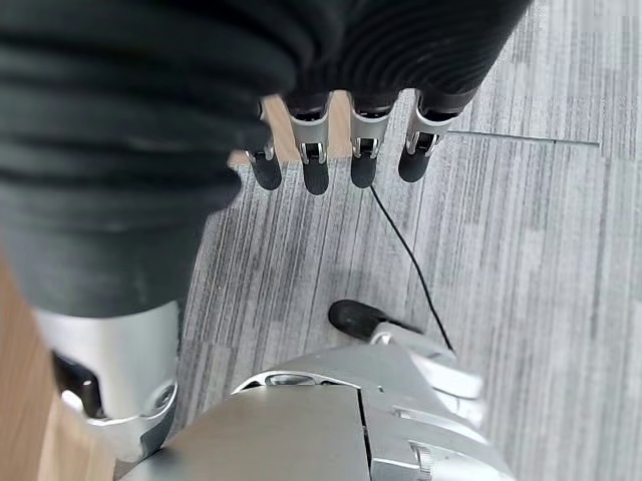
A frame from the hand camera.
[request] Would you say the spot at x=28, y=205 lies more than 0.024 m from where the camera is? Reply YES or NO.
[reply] YES
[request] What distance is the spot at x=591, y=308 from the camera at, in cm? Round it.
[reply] 55
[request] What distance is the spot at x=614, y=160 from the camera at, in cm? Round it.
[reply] 57
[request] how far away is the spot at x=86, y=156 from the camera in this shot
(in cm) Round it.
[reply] 5
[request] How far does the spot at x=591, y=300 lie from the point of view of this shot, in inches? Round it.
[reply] 22
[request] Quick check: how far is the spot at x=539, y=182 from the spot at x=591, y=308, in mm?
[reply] 239
